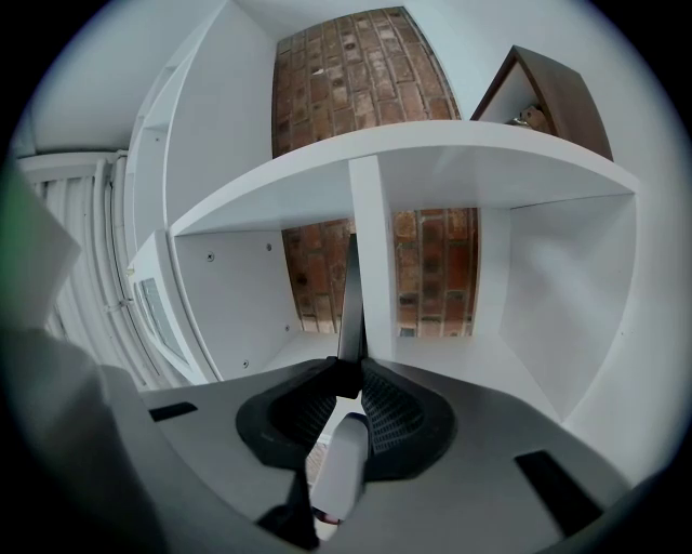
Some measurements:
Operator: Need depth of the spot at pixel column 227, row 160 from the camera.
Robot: Its depth is about 0.214 meters.
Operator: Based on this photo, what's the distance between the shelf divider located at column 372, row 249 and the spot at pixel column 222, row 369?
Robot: I get 0.278 meters.
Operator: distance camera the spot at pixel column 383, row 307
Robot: It's roughly 0.085 meters from the lens.
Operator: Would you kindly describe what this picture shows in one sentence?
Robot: A wide, fisheye view from a gripper with black fingers shows a white shelving unit with open compartments in front of a brick wall, with a dark brown open-fronted object on top at the right.
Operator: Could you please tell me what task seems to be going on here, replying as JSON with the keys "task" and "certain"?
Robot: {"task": "possibly assembling or handling part of a white shelving unit with a gripper", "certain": false}
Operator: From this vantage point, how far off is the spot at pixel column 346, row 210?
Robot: Roughly 0.214 meters from the viewpoint.
